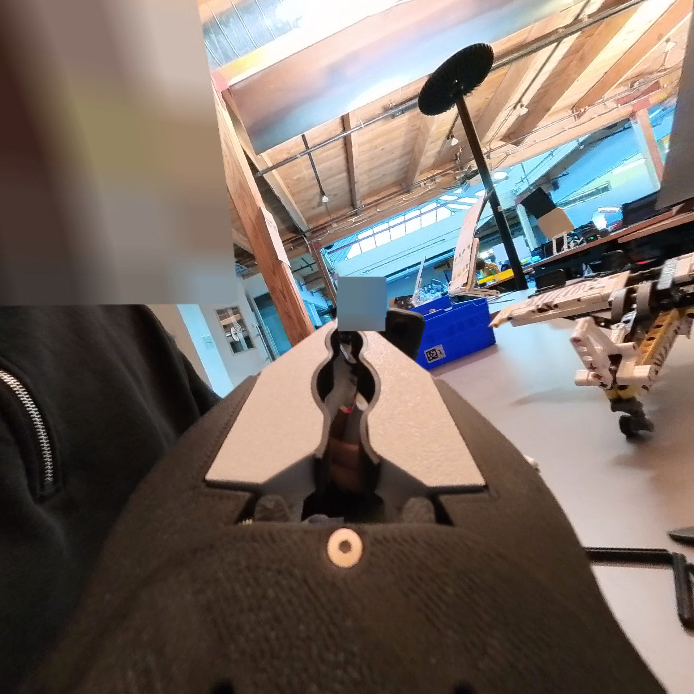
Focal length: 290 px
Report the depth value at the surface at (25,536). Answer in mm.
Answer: 154 mm
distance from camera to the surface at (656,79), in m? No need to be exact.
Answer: 4.86 m
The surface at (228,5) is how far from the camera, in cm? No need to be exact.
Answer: 159 cm
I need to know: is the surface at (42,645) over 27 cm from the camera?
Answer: no
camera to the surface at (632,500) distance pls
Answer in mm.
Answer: 162 mm
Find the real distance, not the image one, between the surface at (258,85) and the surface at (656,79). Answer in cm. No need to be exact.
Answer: 687 cm
